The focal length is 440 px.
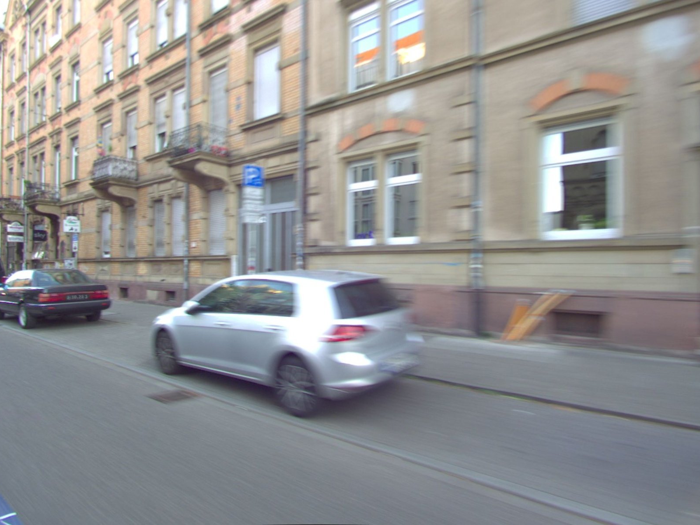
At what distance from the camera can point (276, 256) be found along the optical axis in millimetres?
11873

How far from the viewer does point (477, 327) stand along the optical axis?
806 cm

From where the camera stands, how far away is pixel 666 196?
6.72 meters

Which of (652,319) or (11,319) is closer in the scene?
(652,319)

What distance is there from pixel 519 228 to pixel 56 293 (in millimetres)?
10111

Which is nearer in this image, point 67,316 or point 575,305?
point 575,305

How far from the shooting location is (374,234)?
9931 millimetres

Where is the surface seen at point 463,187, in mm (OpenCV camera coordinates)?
(2099, -1363, 8326)

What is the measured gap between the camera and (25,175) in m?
24.2

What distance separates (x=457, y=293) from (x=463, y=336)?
784mm

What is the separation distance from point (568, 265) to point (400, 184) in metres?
3.59

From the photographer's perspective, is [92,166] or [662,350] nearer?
[662,350]

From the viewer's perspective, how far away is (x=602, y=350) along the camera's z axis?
7057mm

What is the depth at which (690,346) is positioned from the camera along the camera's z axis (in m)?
6.48

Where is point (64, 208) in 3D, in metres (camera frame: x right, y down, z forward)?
(-13.98, -2.60, 20.40)

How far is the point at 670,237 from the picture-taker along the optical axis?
6.64m

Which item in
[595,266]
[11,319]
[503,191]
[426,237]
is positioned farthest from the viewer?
[11,319]

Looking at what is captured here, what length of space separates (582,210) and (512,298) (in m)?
3.26

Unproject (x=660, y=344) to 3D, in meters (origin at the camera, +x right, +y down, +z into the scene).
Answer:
(4.48, 1.16, 6.68)

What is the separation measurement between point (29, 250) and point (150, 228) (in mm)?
13508

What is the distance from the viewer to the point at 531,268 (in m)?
7.76

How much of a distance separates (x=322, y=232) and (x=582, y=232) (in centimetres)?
534

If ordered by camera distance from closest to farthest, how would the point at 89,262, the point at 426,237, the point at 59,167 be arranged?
the point at 426,237
the point at 89,262
the point at 59,167
